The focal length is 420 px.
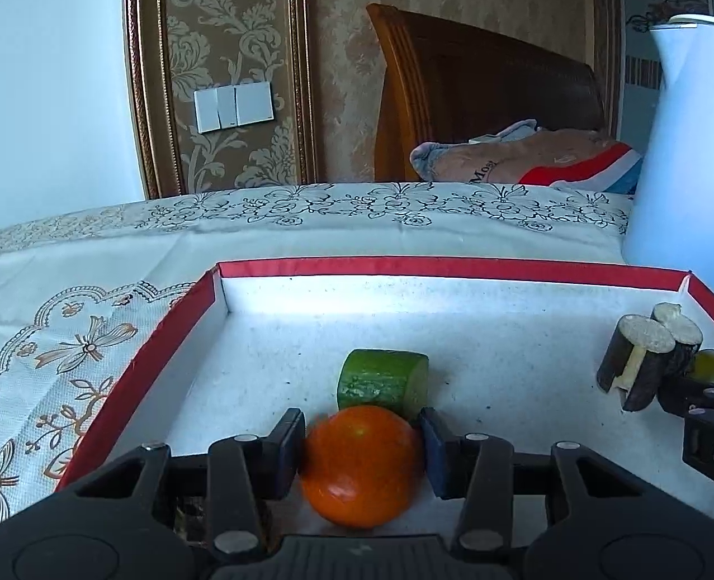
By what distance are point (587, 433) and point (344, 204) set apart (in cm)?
34.3

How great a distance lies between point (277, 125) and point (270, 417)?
0.836 metres

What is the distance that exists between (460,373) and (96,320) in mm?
247

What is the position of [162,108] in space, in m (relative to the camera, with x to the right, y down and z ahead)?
(-0.371, -0.355, 0.690)

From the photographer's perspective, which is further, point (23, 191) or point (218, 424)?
point (23, 191)

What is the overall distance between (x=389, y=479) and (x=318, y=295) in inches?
5.62

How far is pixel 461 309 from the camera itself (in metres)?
0.242

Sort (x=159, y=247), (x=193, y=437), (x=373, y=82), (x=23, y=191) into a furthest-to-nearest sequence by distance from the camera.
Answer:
(x=373, y=82) > (x=23, y=191) > (x=159, y=247) > (x=193, y=437)

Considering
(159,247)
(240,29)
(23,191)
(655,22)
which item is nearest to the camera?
(159,247)

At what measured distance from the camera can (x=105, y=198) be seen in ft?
2.359

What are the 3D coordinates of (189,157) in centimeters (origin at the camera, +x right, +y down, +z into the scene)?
(-33.7, -27.3, 77.5)

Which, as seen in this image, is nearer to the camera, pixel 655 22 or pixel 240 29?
pixel 240 29

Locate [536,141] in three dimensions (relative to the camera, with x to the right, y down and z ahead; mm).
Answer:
(574, -487, 1208)

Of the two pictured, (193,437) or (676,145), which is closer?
(193,437)

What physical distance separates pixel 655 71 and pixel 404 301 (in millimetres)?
3639

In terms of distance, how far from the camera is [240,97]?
794 millimetres

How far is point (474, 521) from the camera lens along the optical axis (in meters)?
0.063

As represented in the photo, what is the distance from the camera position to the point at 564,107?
5.513ft

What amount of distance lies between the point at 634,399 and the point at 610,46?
3170 mm

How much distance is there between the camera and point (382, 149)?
1116mm

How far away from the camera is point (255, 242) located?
1.179ft

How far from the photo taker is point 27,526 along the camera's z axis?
48 millimetres

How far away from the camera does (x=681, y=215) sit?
247mm
